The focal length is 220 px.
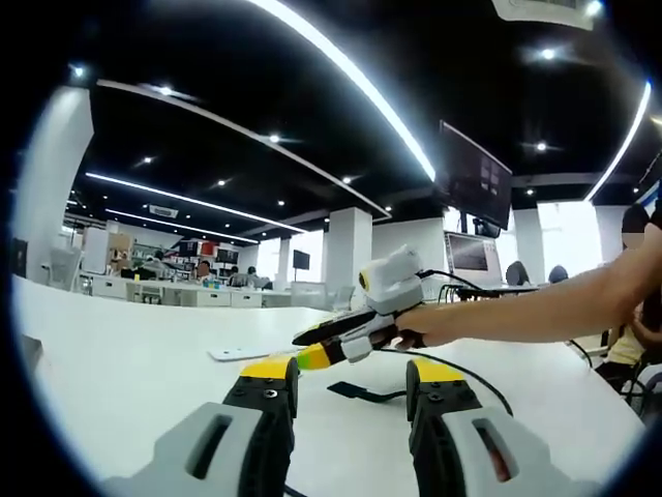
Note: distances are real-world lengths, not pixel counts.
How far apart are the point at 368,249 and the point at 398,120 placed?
3073mm

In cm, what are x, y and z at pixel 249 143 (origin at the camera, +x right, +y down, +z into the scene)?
(-144.5, -164.0, 266.4)

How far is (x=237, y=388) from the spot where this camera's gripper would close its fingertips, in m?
0.070

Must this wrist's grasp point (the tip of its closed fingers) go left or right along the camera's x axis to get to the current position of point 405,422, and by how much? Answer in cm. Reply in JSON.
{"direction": "right", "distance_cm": 6.1}

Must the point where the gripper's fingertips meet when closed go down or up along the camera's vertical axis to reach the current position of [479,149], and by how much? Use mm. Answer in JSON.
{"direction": "up", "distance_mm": 540}

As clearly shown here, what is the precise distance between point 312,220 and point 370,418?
5.414 m

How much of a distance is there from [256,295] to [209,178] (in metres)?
2.739

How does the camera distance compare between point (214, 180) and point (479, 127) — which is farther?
point (214, 180)

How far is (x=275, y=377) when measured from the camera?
0.083 m

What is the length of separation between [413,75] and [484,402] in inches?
95.53

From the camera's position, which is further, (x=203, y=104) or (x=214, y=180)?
(x=214, y=180)

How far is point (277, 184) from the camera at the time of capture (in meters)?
3.852

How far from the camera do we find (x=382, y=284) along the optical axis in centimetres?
25.2

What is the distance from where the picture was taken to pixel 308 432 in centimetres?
15.2

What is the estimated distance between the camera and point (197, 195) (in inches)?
152.04

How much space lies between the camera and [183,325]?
42.9cm

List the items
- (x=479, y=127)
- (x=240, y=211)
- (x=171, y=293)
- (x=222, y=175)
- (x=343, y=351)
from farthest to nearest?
1. (x=240, y=211)
2. (x=222, y=175)
3. (x=171, y=293)
4. (x=479, y=127)
5. (x=343, y=351)

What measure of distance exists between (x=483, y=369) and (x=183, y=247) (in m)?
4.993

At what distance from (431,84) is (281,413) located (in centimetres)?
253.9

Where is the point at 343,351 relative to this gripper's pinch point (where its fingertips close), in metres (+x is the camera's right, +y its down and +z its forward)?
(-0.002, 0.055, 0.101)

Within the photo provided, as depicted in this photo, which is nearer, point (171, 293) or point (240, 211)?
point (171, 293)

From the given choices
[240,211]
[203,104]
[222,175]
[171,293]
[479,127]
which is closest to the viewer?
[203,104]

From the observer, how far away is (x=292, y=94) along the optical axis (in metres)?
1.891

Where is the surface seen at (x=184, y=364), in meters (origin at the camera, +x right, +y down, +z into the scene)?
(-0.247, 0.165, 0.229)

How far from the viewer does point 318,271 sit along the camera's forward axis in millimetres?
5455

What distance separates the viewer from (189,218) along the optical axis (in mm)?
4946

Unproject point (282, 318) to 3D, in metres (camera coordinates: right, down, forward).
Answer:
(-0.253, 0.242, 0.793)
